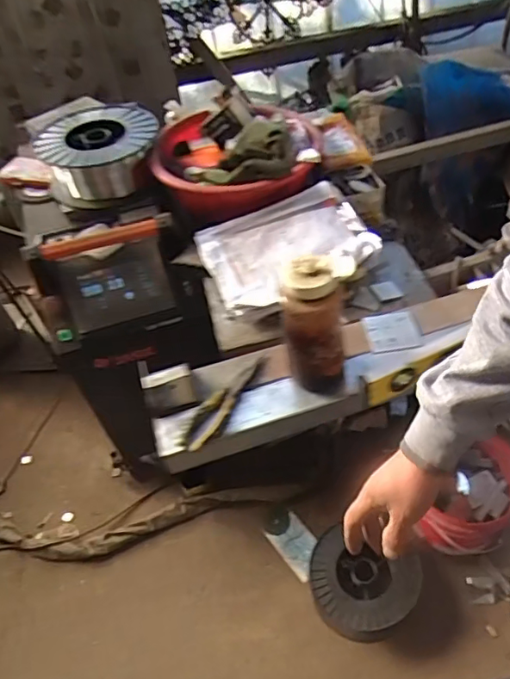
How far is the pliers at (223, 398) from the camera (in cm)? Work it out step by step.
Edge pixels: (258, 357), (196, 451)
Physical span parallel to the image plane ~ 16.7 cm
Span in the image = sqrt((258 - 196)**2 + (451 - 357)**2) = 113 px
Focal length ~ 540 px
Distance from the camera = focal length * physical span / span in the image = 540 * 16.7 / 113 = 79.8 cm
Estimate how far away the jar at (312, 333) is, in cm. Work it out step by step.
Edge pixels: (323, 255), (310, 392)
Physical span parallel to the image plane ~ 19.0 cm
Span in the image = sqrt((323 - 310)**2 + (392 - 255)**2) = 138 px
Distance from the camera = focal length * physical span / span in the image = 540 * 19.0 / 138 = 74.3 cm
